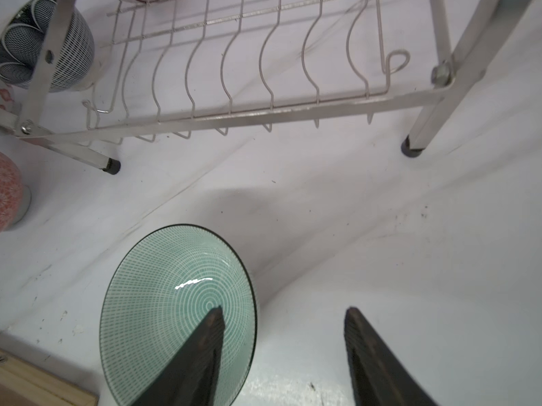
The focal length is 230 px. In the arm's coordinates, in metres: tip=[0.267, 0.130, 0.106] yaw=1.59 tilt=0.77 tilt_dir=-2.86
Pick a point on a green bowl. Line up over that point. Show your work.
Green bowl: at (181, 274)
Where the gripper would land: (307, 290)
Error right in the image ≈ -0.104 m
Error up in the image ≈ 0.012 m
Image right, in the arm's axes = (cos(yaw), sin(yaw)) = (cos(1.59), sin(1.59)) = (-0.019, 1.000)
Image up, in the arm's axes = (-sin(yaw), cos(yaw)) = (-1.000, -0.019)
Move = error right × image right + error up × image up = -0.104 × (-0.019, 1.000) + 0.012 × (-1.000, -0.019) = (-0.010, -0.104) m
Target = tip + move = (0.267, 0.130) + (-0.010, -0.104) = (0.257, 0.026) m
Distance to move = √((-0.010)² + (-0.104)²) = 0.104 m
Lined up before the move (within 0.02 m)? 0.104 ≥ 0.02, so no
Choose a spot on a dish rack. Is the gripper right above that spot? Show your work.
Dish rack: at (459, 69)
Where the gripper would land: (307, 290)
Error right in the image ≈ 0.085 m
Error up in the image ≈ 0.100 m
Image right, in the arm's axes = (cos(yaw), sin(yaw)) = (cos(1.59), sin(1.59)) = (-0.019, 1.000)
Image up, in the arm's axes = (-sin(yaw), cos(yaw)) = (-1.000, -0.019)
Move = error right × image right + error up × image up = 0.085 × (-0.019, 1.000) + 0.100 × (-1.000, -0.019) = (-0.102, 0.083) m
Target = tip + move = (0.267, 0.130) + (-0.102, 0.083) = (0.165, 0.213) m
Distance to move = √((-0.102)² + 0.083²) = 0.132 m
Lined up (within 0.02 m)? 0.132 ≥ 0.02, so no
